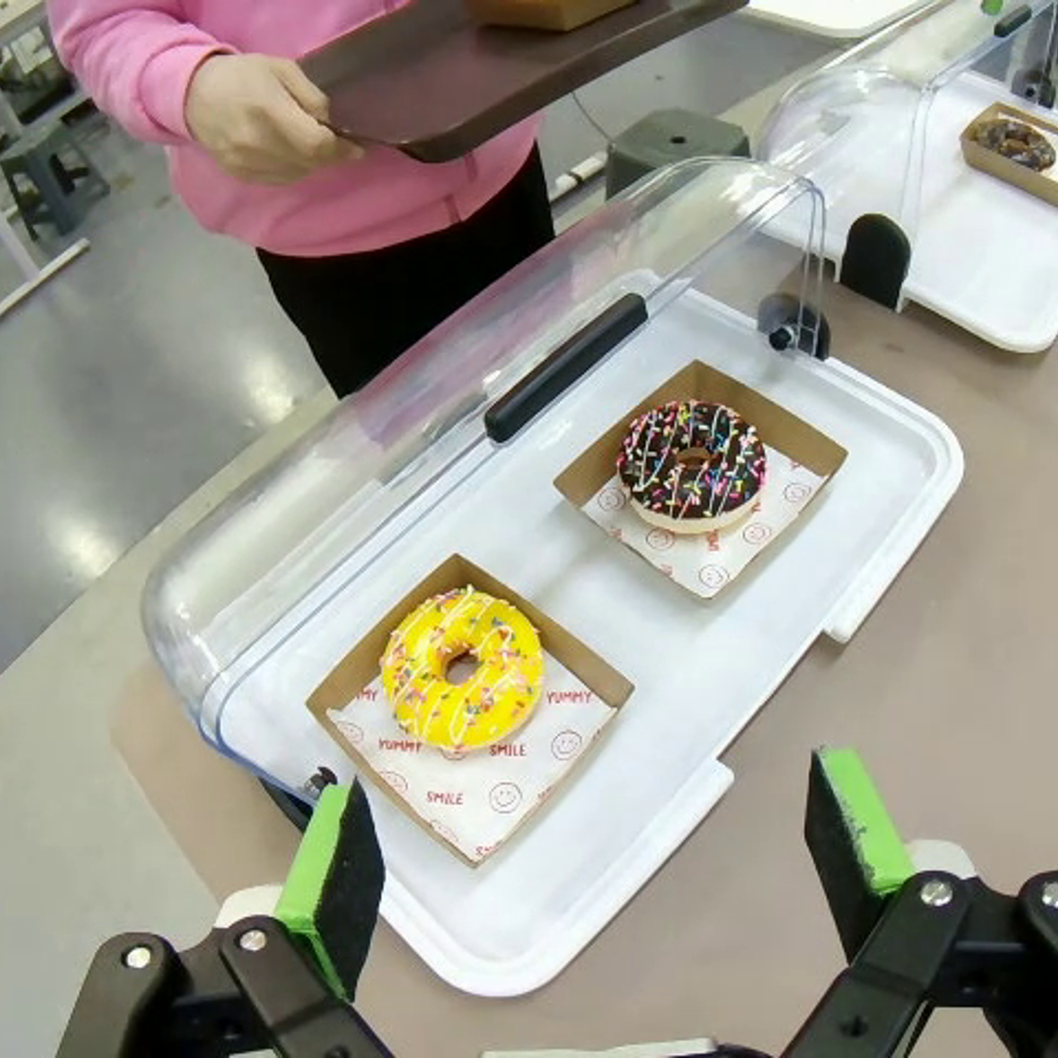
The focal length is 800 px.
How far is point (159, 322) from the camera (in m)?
2.145
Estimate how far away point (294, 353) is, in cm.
198.3
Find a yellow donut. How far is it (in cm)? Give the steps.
Location: (472, 715)
Opposite edges: (391, 700), (538, 639)
Size in pixels = √((538 − 391)² + (700 − 639)²) = 159 px
True size ≈ 8.9 cm
Distance from the camera = focal length × true size ÷ size in pixels = 800 × 8.9 ÷ 159 = 44.8 cm
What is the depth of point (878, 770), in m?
0.412
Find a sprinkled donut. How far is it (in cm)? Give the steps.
Location: (688, 457)
Opposite edges: (618, 466), (763, 466)
Size in pixels = 763 − 618 = 145 px
True size ≈ 9.0 cm
Distance from the camera = focal length × true size ÷ size in pixels = 800 × 9.0 ÷ 145 = 49.7 cm
